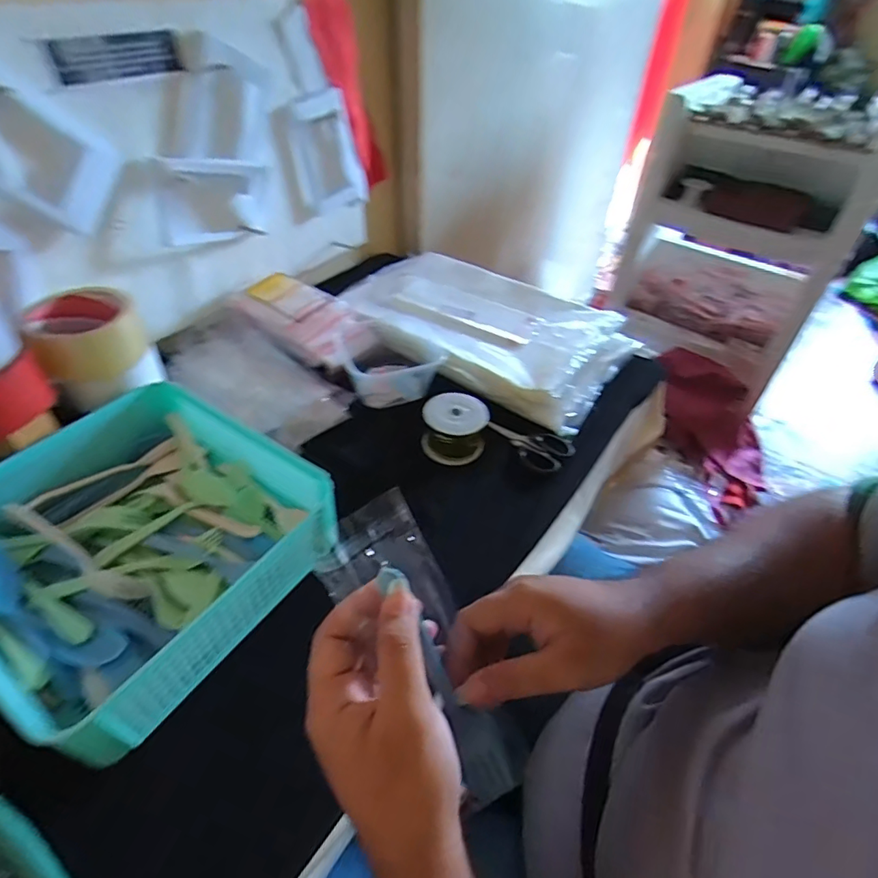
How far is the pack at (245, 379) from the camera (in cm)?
63.0
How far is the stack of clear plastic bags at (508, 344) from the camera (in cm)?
72.9
